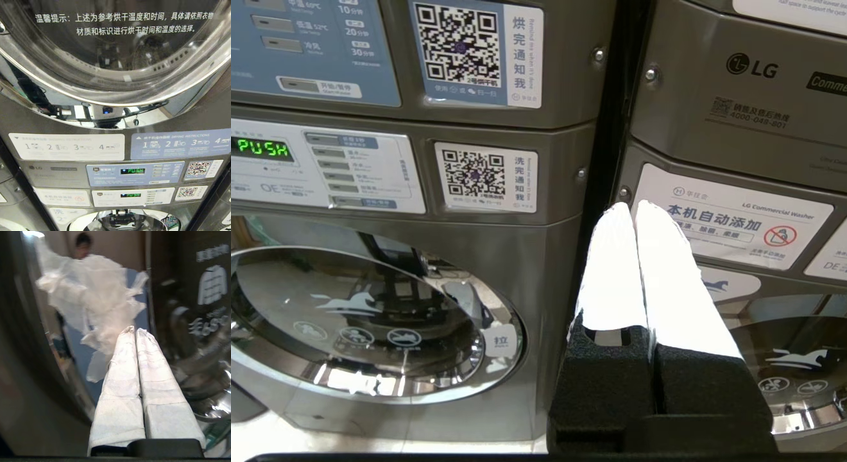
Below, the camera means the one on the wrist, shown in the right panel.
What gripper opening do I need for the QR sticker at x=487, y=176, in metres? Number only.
0.102

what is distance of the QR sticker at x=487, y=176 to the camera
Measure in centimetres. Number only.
44.0

